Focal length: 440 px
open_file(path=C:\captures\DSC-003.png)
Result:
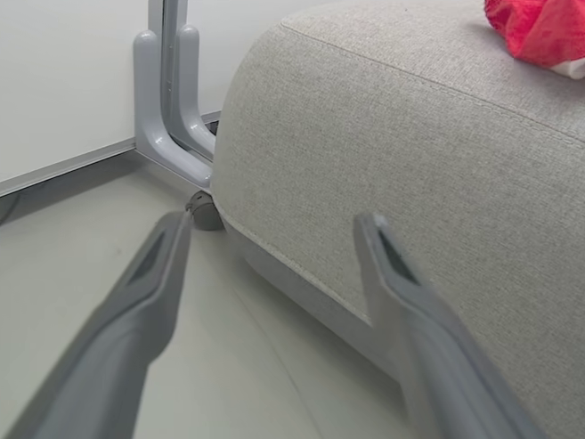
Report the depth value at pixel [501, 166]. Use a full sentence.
Pixel [501, 166] lies at roughly 294 mm from the camera.

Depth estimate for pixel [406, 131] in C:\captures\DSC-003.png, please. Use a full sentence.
The estimated depth of pixel [406, 131] in C:\captures\DSC-003.png from the camera is 326 mm.

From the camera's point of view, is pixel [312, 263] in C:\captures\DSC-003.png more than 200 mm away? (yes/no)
Yes

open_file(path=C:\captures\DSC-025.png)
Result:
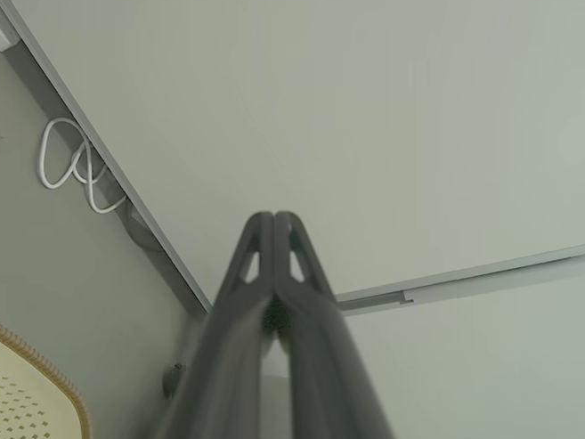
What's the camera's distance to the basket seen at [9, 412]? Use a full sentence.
The basket seen at [9, 412] is at a depth of 484 mm.

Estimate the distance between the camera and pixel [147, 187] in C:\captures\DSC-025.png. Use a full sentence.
The z-distance from the camera to pixel [147, 187] in C:\captures\DSC-025.png is 806 mm.

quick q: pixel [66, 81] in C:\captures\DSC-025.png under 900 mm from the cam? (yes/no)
Yes

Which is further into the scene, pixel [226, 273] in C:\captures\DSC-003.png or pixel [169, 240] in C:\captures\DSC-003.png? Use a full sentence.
Between pixel [169, 240] in C:\captures\DSC-003.png and pixel [226, 273] in C:\captures\DSC-003.png, the one that lies farther from the camera is pixel [226, 273] in C:\captures\DSC-003.png.

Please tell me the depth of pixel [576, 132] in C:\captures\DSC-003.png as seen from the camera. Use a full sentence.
From the look of it, pixel [576, 132] in C:\captures\DSC-003.png is 280 mm from the camera.

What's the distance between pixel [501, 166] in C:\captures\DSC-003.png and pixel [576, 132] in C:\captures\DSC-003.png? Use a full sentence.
The direct distance between pixel [501, 166] in C:\captures\DSC-003.png and pixel [576, 132] in C:\captures\DSC-003.png works out to 50 mm.

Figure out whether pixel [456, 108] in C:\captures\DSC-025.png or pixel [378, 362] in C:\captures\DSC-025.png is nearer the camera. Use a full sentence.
Of pixel [378, 362] in C:\captures\DSC-025.png and pixel [456, 108] in C:\captures\DSC-025.png, the camera is closer to pixel [456, 108] in C:\captures\DSC-025.png.

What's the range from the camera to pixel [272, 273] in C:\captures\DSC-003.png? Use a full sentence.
Seen from the camera, pixel [272, 273] in C:\captures\DSC-003.png lies at a depth of 503 mm.

